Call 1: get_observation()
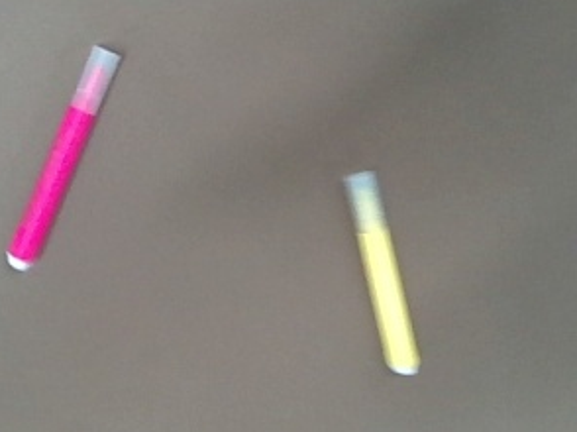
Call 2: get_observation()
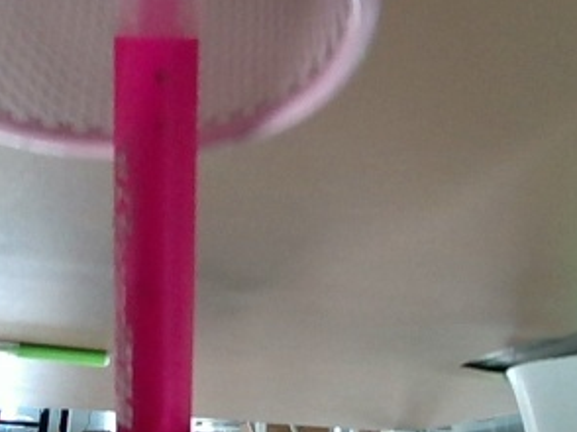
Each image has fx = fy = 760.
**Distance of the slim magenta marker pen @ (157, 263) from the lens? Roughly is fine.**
The distance between the lens and the slim magenta marker pen @ (157, 263) is 13 cm.

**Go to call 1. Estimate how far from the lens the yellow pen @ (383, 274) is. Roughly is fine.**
The picture puts the yellow pen @ (383, 274) at a depth of 47 cm.

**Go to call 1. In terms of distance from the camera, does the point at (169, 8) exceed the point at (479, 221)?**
No.

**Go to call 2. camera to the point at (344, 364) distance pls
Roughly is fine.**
Along the camera's viewing axis, the point at (344, 364) is 81 cm out.

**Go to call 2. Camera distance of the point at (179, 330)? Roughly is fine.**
The camera sees the point at (179, 330) at a depth of 13 cm.

